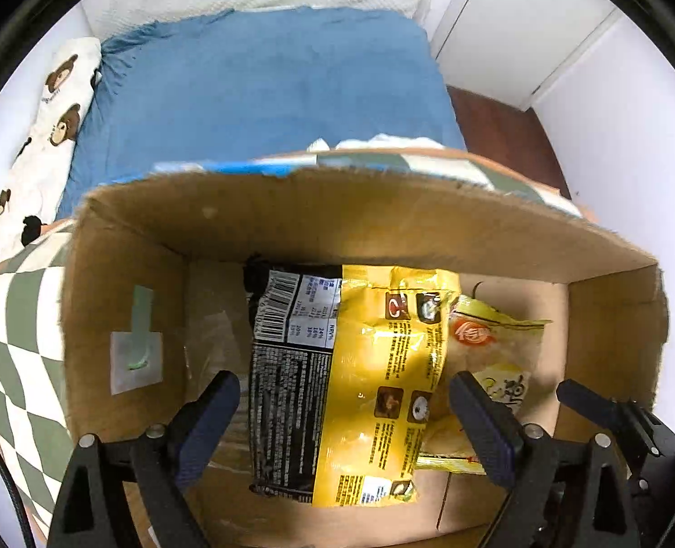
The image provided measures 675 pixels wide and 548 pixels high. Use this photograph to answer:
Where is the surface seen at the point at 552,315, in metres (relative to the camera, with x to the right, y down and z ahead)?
(0.182, 0.031, 0.185)

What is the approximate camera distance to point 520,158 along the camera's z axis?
4.024 ft

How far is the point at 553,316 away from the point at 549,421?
0.094 m

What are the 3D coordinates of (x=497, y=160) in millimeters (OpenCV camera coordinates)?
(813, -607, 1195)

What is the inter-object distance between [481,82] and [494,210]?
1.679 metres

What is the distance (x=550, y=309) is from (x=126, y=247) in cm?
30.6

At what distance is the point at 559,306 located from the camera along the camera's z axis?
186 millimetres

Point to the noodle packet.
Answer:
[341,384]

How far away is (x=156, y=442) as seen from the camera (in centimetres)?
6.0

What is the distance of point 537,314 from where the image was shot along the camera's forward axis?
18.4 cm

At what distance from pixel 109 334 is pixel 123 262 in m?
0.039

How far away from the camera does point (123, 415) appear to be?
0.351 ft

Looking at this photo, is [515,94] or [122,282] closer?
[122,282]

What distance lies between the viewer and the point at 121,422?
105 mm

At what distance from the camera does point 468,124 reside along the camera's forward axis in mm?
1208

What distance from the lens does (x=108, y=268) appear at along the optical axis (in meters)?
0.107
